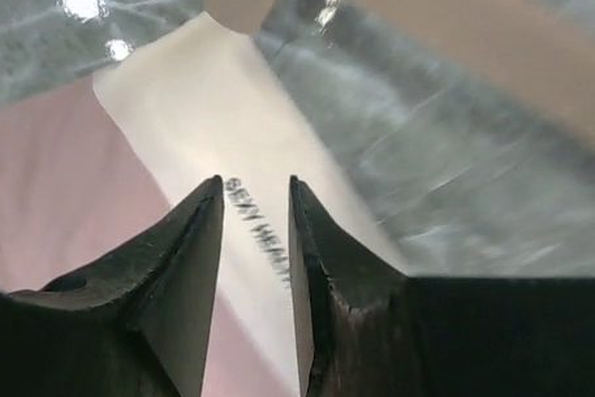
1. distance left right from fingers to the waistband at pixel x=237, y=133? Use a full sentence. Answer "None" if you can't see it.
Centering the tool tip on the waistband at pixel x=237, y=133 calls for a sideways translation of 1.1 cm left.
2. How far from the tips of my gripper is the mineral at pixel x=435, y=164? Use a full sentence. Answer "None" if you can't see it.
None
